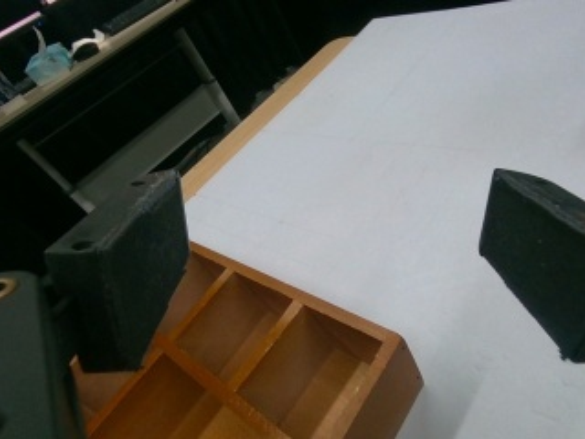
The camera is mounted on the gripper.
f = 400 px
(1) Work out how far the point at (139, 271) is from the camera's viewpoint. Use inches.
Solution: Its depth is about 3 in.
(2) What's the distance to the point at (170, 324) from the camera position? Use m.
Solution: Roughly 0.31 m.
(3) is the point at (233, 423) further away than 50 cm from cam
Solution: no
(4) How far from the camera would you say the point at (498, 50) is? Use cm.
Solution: Somewhere near 42 cm.
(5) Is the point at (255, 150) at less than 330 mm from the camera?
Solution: no
